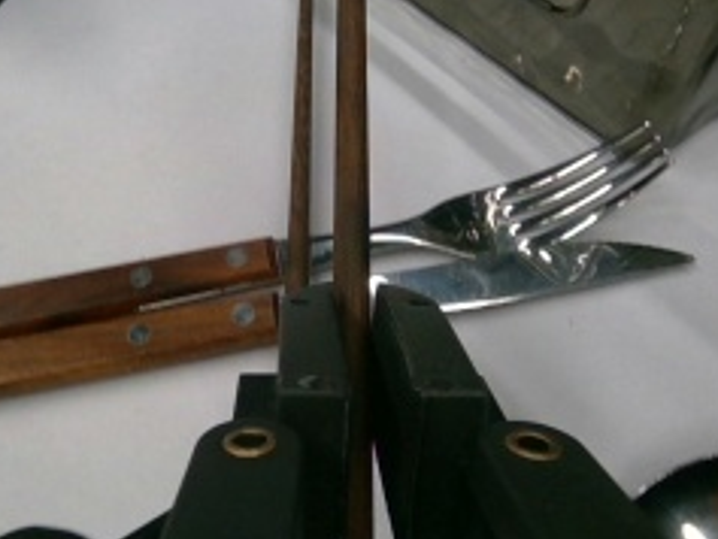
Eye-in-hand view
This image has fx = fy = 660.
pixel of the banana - No banana in this image.
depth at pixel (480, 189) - 194mm.
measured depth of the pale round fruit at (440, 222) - Not in this picture.
